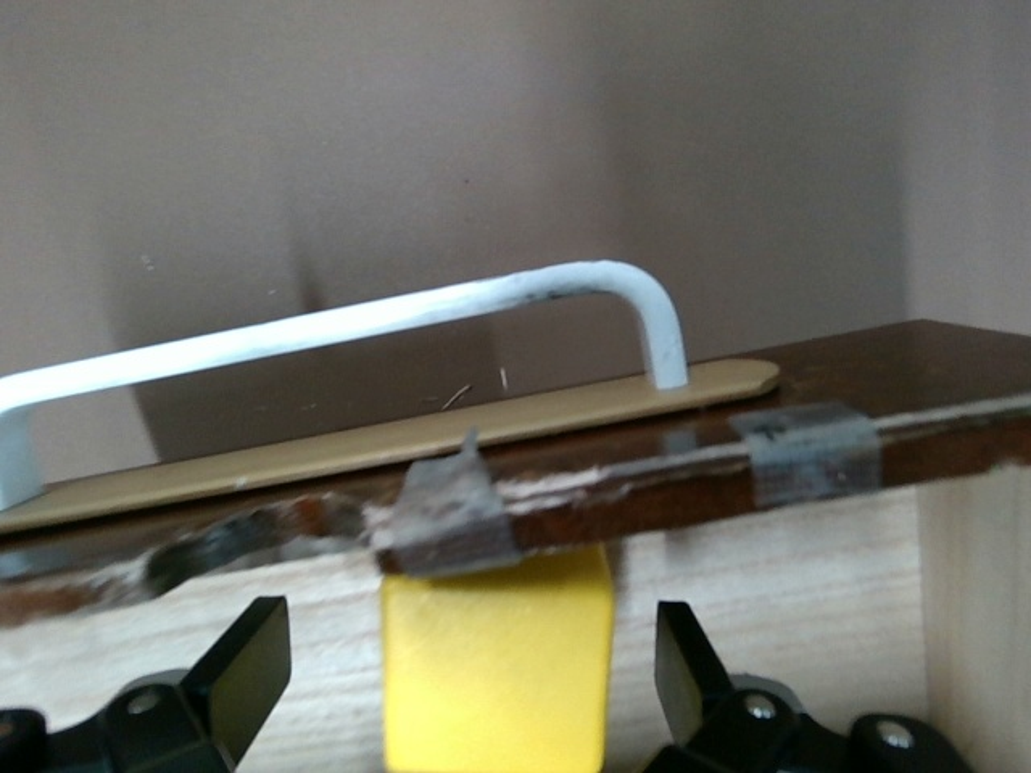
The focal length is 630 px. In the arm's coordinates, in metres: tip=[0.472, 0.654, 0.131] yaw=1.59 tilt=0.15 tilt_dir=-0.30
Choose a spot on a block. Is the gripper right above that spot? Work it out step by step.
Block: at (495, 659)
Spot straight below the gripper: (478, 615)
Error right in the picture ~ 0.005 m
Error up in the picture ~ -0.002 m
Picture right, in the arm's axes = (cos(yaw), sin(yaw)) = (cos(1.59), sin(1.59)) = (-0.019, 1.000)
Picture up, in the arm's axes = (-sin(yaw), cos(yaw)) = (-1.000, -0.019)
Move = error right * picture right + error up * picture up = 0.005 * (-0.019, 1.000) + (-0.002) * (-1.000, -0.019) = (0.002, 0.005) m
New position = tip + move = (0.472, 0.654) + (0.002, 0.005) = (0.474, 0.659) m
Length of the move = sqrt(0.002**2 + 0.005**2) = 0.005 m
Lined up (within 0.02 m)? 0.005 < 0.02, so yes
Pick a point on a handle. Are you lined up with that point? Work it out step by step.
Handle: at (371, 314)
Spot straight below the gripper: (478, 615)
Error right in the picture ~ -0.022 m
Error up in the picture ~ 0.079 m
Picture right, in the arm's axes = (cos(yaw), sin(yaw)) = (cos(1.59), sin(1.59)) = (-0.019, 1.000)
Picture up, in the arm's axes = (-sin(yaw), cos(yaw)) = (-1.000, -0.019)
Move = error right * picture right + error up * picture up = -0.022 * (-0.019, 1.000) + 0.079 * (-1.000, -0.019) = (-0.079, -0.024) m
New position = tip + move = (0.472, 0.654) + (-0.079, -0.024) = (0.393, 0.630) m
Length of the move = sqrt((-0.079)**2 + (-0.024)**2) = 0.083 m
Lined up (within 0.02 m)? 0.083 >= 0.02, so no
